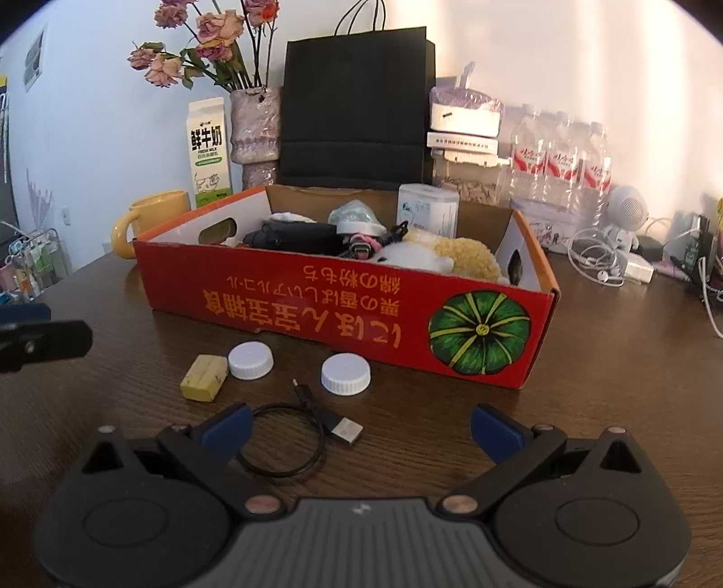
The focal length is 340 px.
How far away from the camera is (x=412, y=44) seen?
1.196 feet

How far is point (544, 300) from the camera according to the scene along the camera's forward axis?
0.16 m

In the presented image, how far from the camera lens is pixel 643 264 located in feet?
1.24

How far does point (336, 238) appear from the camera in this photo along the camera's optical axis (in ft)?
0.92

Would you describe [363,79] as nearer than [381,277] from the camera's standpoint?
No

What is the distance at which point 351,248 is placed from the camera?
241mm

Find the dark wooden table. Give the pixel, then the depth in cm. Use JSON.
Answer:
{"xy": [610, 353], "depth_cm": 23.7}

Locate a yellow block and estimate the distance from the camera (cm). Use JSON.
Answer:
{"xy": [204, 378], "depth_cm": 19.0}

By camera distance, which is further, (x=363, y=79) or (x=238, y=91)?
(x=238, y=91)

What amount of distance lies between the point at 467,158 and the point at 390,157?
12.3cm

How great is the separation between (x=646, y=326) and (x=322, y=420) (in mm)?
356

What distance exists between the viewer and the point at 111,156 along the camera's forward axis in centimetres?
79.9

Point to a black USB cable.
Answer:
(329,423)

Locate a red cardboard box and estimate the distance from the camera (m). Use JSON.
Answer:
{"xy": [344, 317], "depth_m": 0.212}

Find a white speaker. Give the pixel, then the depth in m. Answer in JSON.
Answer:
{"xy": [626, 213], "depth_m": 0.421}

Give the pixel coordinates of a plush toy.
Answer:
[457,256]

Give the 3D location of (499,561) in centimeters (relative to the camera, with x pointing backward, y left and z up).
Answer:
(-4.0, -2.1, -3.7)

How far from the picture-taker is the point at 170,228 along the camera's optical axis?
28.4 centimetres

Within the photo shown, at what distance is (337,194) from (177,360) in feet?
0.93

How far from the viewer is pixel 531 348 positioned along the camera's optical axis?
18.2 centimetres

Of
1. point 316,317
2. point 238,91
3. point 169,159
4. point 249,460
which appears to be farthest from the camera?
point 169,159

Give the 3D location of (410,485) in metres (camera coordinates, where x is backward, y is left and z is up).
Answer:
(-0.149, -0.023, -0.077)

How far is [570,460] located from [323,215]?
40.7 cm
